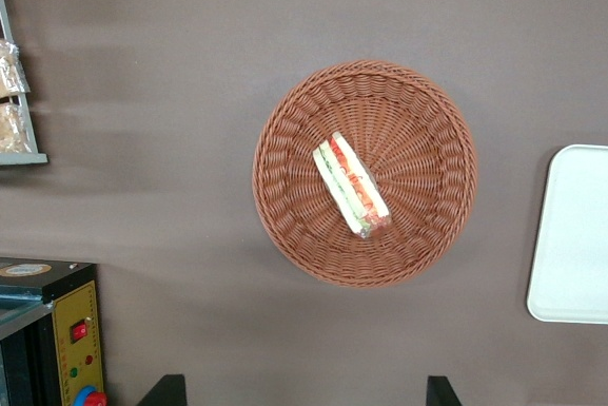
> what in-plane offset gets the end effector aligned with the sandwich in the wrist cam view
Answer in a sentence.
Getting the TCP in line with the sandwich takes 28 mm to the right and 76 mm up.
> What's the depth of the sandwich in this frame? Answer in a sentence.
The camera depth at the sandwich is 496 mm.
